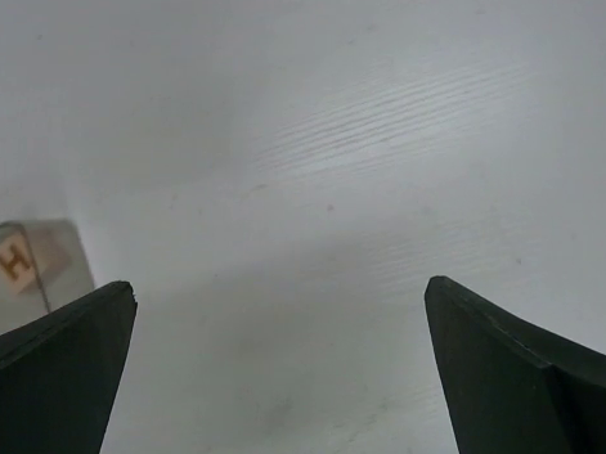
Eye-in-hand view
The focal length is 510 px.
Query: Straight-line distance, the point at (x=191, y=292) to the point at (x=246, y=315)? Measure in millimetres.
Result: 40 mm
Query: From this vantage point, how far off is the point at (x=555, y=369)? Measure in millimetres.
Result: 80 mm
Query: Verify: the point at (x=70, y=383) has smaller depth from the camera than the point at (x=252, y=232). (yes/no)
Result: Yes
